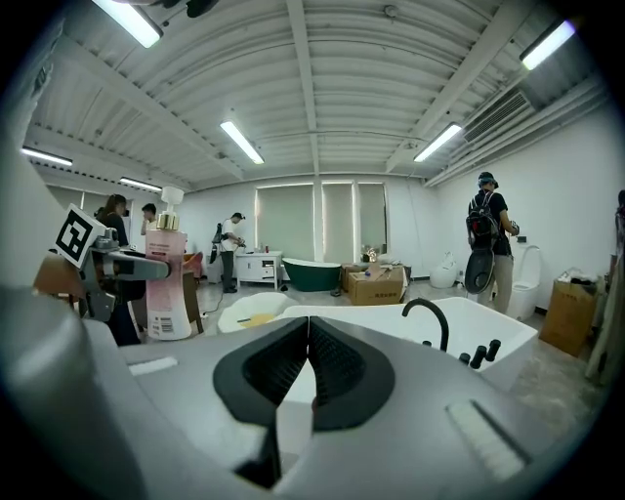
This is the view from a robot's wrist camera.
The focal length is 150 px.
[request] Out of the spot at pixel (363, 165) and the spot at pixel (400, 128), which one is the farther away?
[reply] The spot at pixel (363, 165).
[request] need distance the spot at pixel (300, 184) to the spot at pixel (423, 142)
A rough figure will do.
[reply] 2.9m.
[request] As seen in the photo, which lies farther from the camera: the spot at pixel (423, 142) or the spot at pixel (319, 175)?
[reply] The spot at pixel (319, 175).
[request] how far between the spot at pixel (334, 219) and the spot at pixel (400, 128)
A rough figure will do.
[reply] 2.4m.
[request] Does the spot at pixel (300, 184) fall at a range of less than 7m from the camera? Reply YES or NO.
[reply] YES.
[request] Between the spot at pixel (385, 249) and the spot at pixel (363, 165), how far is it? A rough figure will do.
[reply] 2.2m.
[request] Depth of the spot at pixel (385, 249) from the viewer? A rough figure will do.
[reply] 3.7m.
